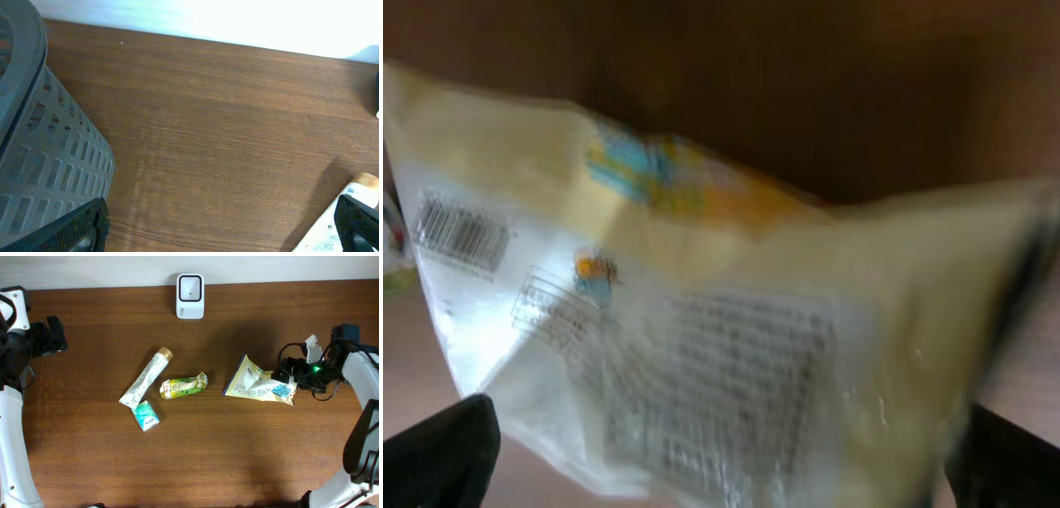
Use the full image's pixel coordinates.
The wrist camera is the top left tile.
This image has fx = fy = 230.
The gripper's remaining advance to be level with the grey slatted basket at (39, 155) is 0.096 m.
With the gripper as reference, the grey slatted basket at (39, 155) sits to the left.
